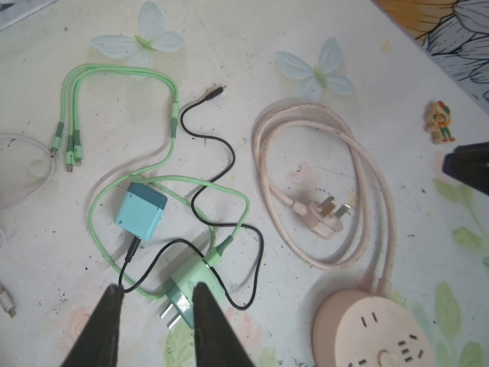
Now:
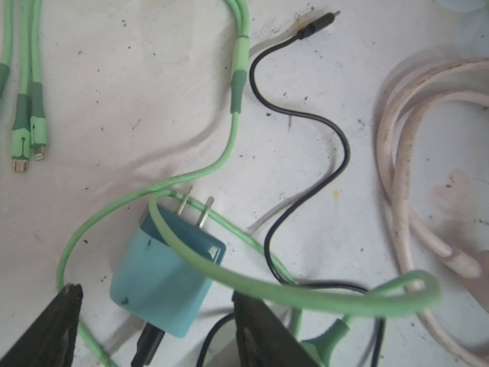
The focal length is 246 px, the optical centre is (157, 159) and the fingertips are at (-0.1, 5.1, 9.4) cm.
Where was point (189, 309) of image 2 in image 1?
[150, 225]
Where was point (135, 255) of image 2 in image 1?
[124, 202]
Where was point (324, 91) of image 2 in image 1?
[223, 125]
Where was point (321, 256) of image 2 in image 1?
[226, 210]
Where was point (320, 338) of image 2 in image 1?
[220, 245]
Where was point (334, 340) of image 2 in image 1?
[226, 244]
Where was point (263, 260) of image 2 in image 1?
[191, 210]
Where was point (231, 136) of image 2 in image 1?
[171, 148]
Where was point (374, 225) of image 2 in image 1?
[255, 193]
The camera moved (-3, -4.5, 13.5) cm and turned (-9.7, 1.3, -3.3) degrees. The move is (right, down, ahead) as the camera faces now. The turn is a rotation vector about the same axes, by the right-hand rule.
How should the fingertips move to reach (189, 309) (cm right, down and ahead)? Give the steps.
Same point in image 1: (150, 225)
Lens distortion: small
With the camera's turn undone = (150, 225) rotated by (9.7, -1.3, 3.3) degrees = (142, 181)
Shift in y = 181 - 309 = -128 px
Pixels from centre = 181 - 159 = 22 px
Depth = (focal length * move down - pixels from centre * move ahead) / shift = (246 * (-4.5) - 22 * 13.5) / (-128) = (-1107 - 297) / (-128) = -1404 / (-128) = 11.0 cm
Right of the camera ~ 1.4 cm
Down from the camera ~ 6.3 cm
Offset = (right, down, depth) - fingertips = (1.4, 6.3, 11.0) - (-0.1, 5.1, 9.4) = (1.5, 1.2, 1.6) cm
Between the fingers? maybe
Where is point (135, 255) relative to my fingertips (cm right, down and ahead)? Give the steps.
Same point in image 1: (124, 202)
Lens distortion: small
With the camera's turn undone = (124, 202) rotated by (9.7, -1.3, 3.3) degrees = (118, 158)
Shift in y = 158 - 255 = -97 px
Pixels from centre = 158 - 159 = -1 px
Depth = (focal length * move down - pixels from centre * move ahead) / shift = (246 * (-4.5) - (-1) * 13.5) / (-97) = (-1107 - (-13.5)) / (-97) = -1093.5 / (-97) = 11.3 cm
Right of the camera ~ -1.0 cm
Down from the camera ~ 4.1 cm
Offset = (right, down, depth) - fingertips = (-1.0, 4.1, 11.3) - (-0.1, 5.1, 9.4) = (-0.9, -1.0, 1.9) cm
Between the fingers? no
